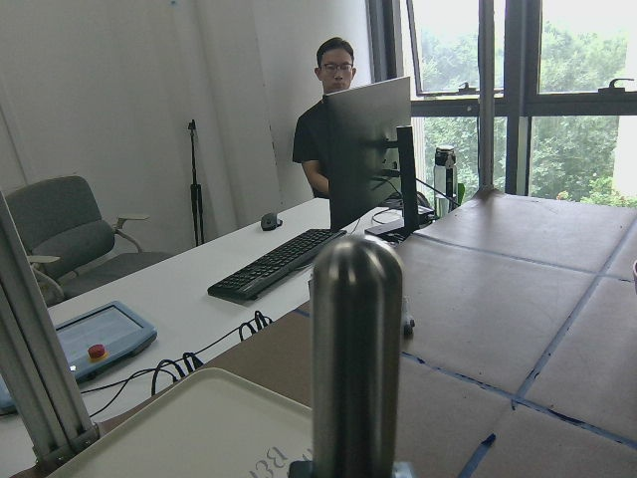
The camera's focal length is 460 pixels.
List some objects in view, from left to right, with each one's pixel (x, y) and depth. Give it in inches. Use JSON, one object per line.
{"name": "beige tray", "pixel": [215, 422], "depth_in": 23.4}
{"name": "black keyboard", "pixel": [247, 283], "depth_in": 45.0}
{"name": "black computer mouse", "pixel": [269, 221], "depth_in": 61.9}
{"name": "computer monitor", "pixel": [371, 158], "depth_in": 46.8}
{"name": "clear water bottle", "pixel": [445, 173], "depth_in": 54.1}

